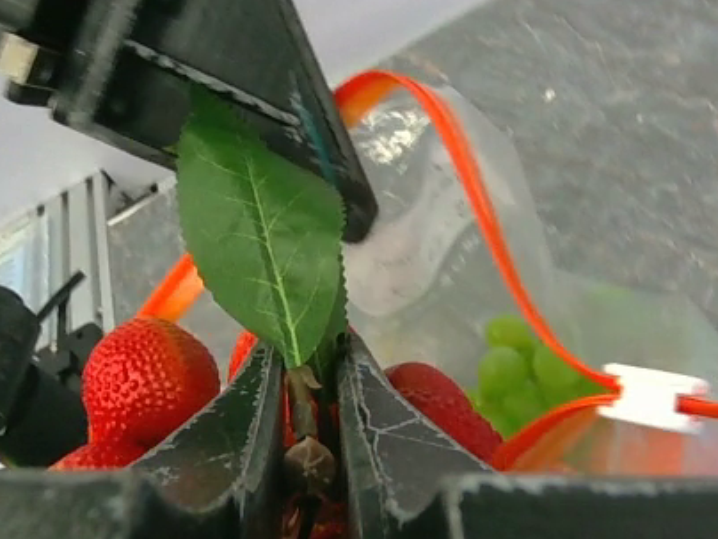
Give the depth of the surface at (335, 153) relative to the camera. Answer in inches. It's roughly 7 in from the lens.
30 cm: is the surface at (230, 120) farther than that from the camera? nope
